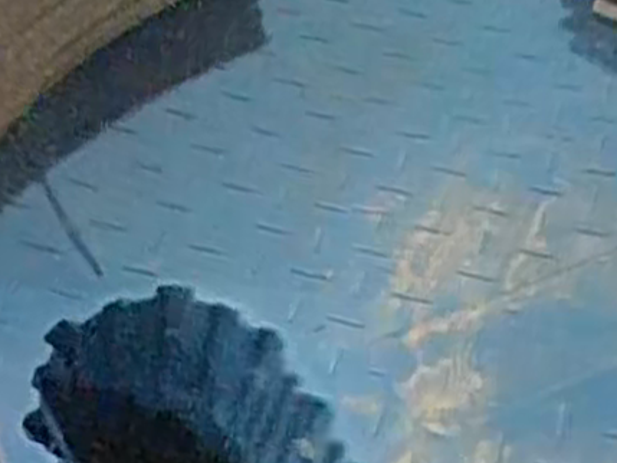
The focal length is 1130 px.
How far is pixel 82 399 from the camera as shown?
0.62 metres

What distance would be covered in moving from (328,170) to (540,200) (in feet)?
0.44

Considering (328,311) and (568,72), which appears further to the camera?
(568,72)

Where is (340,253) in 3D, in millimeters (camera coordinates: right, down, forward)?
(18, 13, 662)

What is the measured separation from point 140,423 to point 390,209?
199 mm

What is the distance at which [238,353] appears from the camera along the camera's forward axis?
607 millimetres

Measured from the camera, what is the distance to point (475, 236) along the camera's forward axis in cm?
68.0

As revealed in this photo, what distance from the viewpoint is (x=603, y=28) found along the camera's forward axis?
84.2cm

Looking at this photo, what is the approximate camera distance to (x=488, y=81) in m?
0.80

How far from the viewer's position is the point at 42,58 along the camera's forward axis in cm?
75.0

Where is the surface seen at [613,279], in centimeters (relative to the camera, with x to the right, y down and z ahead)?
(17.7, 2.8, 66.8)

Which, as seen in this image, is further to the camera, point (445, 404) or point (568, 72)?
point (568, 72)

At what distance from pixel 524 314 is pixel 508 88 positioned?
0.21m

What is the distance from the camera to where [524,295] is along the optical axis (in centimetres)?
65.2

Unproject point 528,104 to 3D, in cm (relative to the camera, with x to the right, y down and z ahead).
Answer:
(15.2, -8.8, 78.4)

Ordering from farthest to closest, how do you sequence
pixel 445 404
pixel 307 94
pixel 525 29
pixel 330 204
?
pixel 525 29, pixel 307 94, pixel 330 204, pixel 445 404

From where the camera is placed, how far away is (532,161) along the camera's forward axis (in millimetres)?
744

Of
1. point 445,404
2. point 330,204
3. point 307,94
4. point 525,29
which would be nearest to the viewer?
point 445,404

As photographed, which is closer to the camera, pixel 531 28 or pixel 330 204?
pixel 330 204

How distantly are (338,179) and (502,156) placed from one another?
0.381 ft

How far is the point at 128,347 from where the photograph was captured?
2.034 feet

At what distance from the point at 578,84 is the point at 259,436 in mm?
356

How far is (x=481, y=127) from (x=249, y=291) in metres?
0.23
